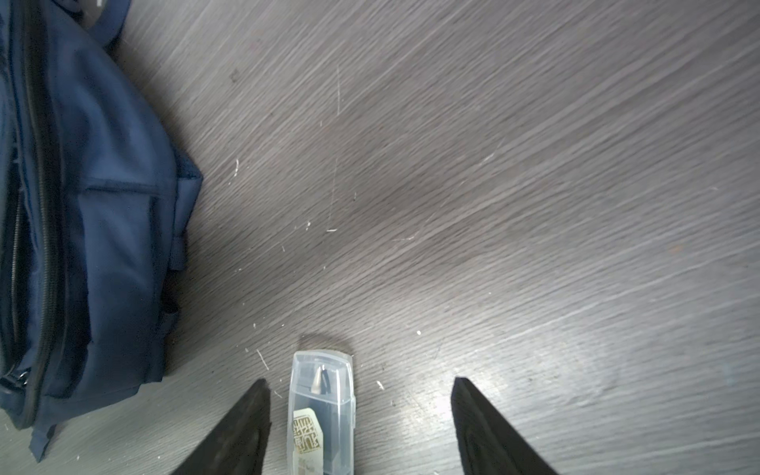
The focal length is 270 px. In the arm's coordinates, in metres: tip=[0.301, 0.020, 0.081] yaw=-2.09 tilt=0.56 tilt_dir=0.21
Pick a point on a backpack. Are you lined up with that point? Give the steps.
Backpack: pixel (101, 187)
Spot straight below the gripper: (417, 322)
Offset right in the image: about -0.188 m
Offset up in the image: about 0.076 m
Image right, in the arm's axes = (cos(yaw), sin(yaw)) = (cos(-2.09), sin(-2.09)) = (-0.496, -0.868)
Image up, in the arm's axes = (-sin(yaw), cos(yaw)) = (0.868, -0.496)
Move = offset right * image right + offset up * image up = -0.188 * (-0.496, -0.868) + 0.076 * (0.868, -0.496) = (0.159, 0.125) m
New position = tip + move = (0.301, 0.020) + (0.159, 0.125) = (0.460, 0.145) m
Length of the move = sqrt(0.159^2 + 0.125^2) = 0.202 m
Lined up (within 0.02 m)? 0.202 >= 0.02, so no
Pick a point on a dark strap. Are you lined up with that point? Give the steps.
Dark strap: pixel (107, 28)
Spot straight below the gripper: (417, 322)
Offset right in the image: about -0.270 m
Offset up in the image: about 0.211 m
Image right, in the arm's axes = (cos(yaw), sin(yaw)) = (cos(-2.09), sin(-2.09)) = (-0.496, -0.868)
Image up, in the arm's axes = (-sin(yaw), cos(yaw)) = (0.868, -0.496)
Move = offset right * image right + offset up * image up = -0.270 * (-0.496, -0.868) + 0.211 * (0.868, -0.496) = (0.317, 0.130) m
New position = tip + move = (0.301, 0.020) + (0.317, 0.130) = (0.618, 0.150) m
Length of the move = sqrt(0.317^2 + 0.130^2) = 0.343 m
Lined up (within 0.02 m)? 0.343 >= 0.02, so no
